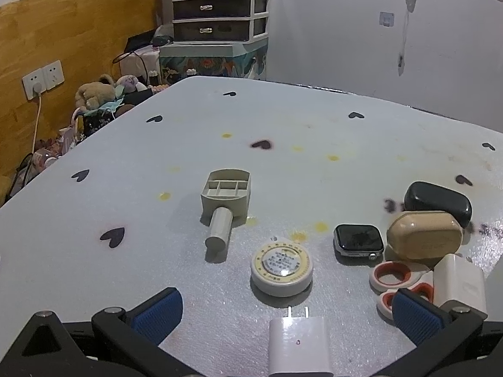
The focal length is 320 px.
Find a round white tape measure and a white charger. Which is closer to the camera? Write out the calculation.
Round white tape measure: pixel (282, 266), depth ≈ 25.7 cm
White charger: pixel (298, 341), depth ≈ 19.7 cm
Comparison: 19.7 < 25.7
Closer to the camera: white charger
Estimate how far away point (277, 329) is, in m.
0.204
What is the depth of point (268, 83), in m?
0.648
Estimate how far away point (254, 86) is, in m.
0.633
